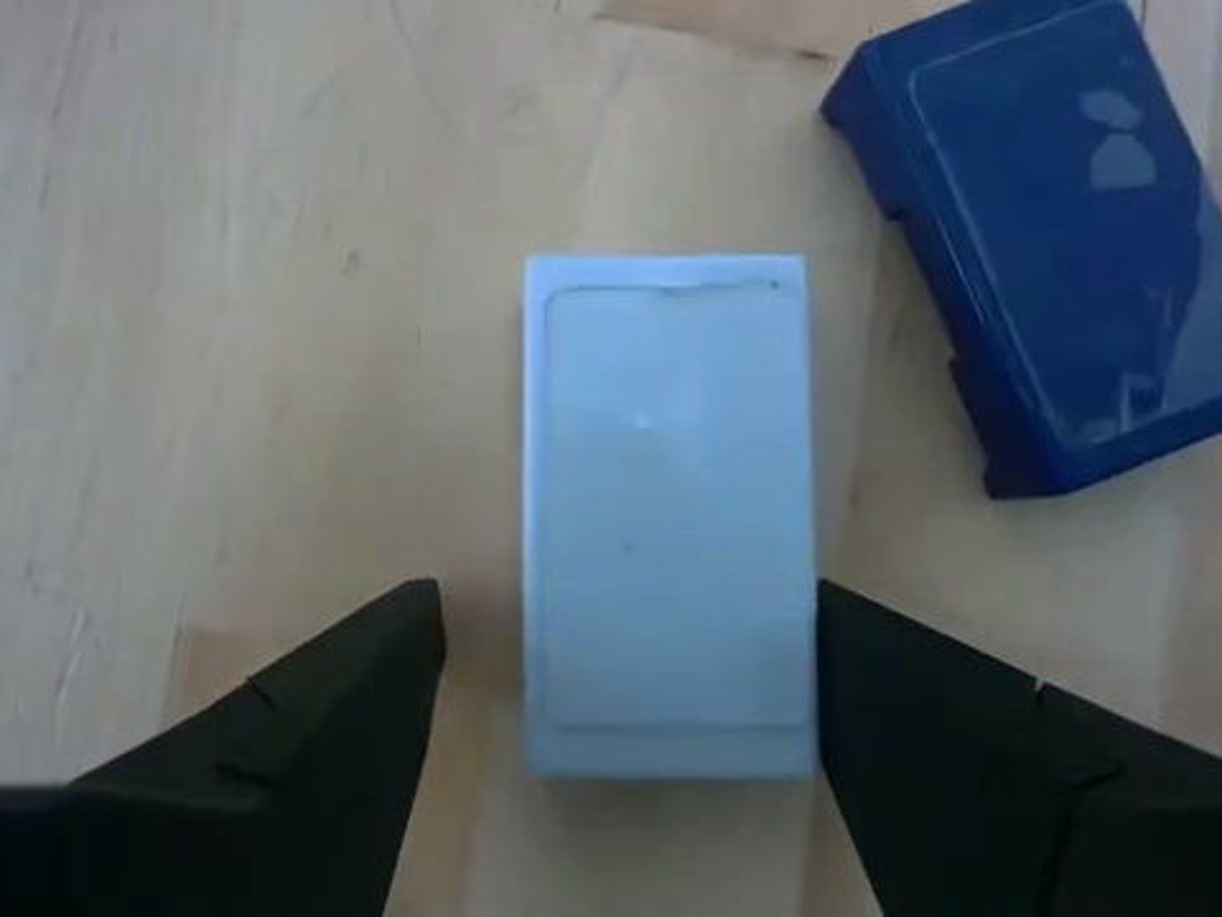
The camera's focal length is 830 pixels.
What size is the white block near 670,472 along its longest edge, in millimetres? 60 millimetres.
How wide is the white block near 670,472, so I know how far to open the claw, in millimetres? 33 millimetres.
